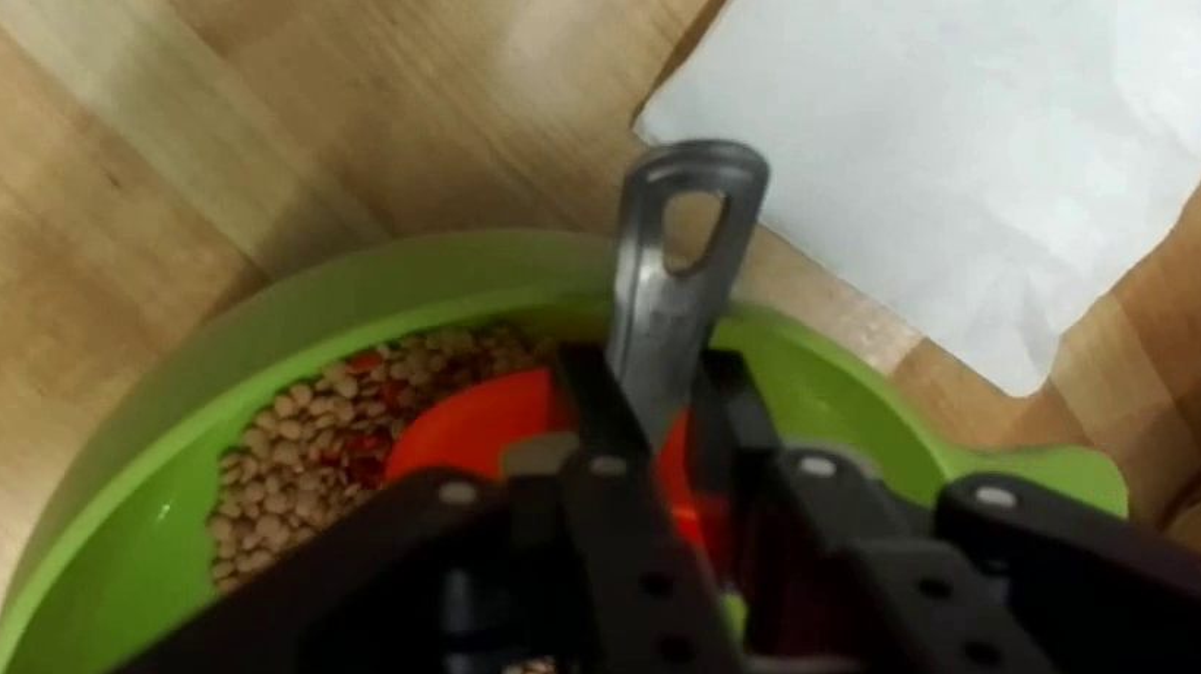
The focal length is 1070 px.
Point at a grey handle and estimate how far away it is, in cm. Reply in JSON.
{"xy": [670, 284], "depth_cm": 15.2}
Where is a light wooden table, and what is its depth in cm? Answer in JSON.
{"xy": [113, 82], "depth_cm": 21.8}
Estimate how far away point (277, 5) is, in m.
0.22
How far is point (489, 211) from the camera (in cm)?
24.6
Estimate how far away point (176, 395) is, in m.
0.17
